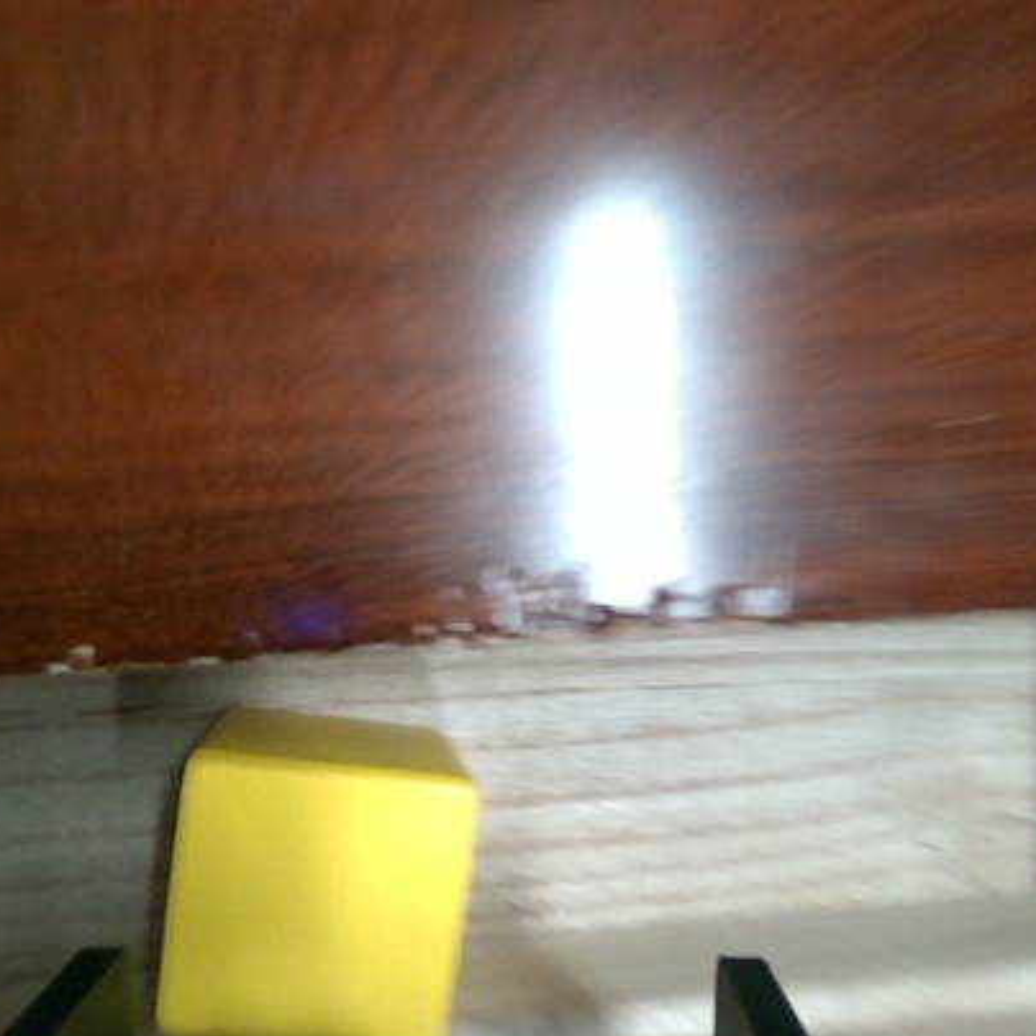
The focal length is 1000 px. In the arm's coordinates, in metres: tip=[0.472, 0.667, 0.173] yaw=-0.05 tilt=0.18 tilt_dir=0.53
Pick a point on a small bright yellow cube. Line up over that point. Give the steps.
Small bright yellow cube: pixel (324, 839)
Spot straight below the gripper: (421, 930)
Gap right in the image ~ -0.018 m
Gap up in the image ~ 0.019 m
Image right, in the arm's axes = (cos(yaw), sin(yaw)) = (cos(-0.05), sin(-0.05)) = (0.999, -0.050)
Image up, in the arm's axes = (-sin(yaw), cos(yaw)) = (0.050, 0.999)
Move = gap right * image right + gap up * image up = -0.018 * (0.999, -0.050) + 0.019 * (0.050, 0.999) = (-0.017, 0.020) m
Goal = tip + move = (0.472, 0.667) + (-0.017, 0.020) = (0.455, 0.687) m
Length of the move = sqrt((-0.017)**2 + 0.020**2) = 0.026 m
Lined up already (within 0.02 m)? 0.026 >= 0.02, so no
